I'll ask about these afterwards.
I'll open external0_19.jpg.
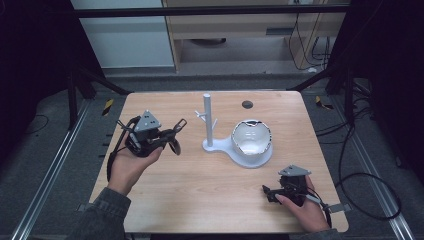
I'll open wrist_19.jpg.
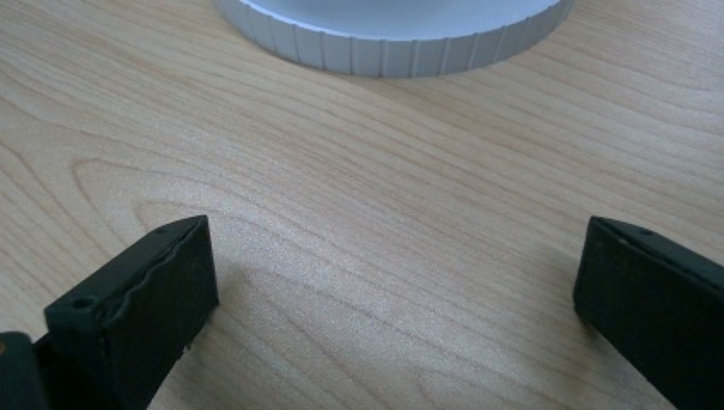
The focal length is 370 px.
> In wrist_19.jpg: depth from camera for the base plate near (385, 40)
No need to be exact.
12 cm.
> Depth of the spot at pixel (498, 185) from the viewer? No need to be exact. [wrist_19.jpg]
11 cm.
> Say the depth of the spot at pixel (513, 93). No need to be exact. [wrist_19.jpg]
13 cm.
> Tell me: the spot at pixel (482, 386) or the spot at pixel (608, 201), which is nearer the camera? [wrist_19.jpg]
The spot at pixel (482, 386).
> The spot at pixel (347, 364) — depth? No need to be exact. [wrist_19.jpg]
9 cm.
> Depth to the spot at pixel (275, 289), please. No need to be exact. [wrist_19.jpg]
10 cm.
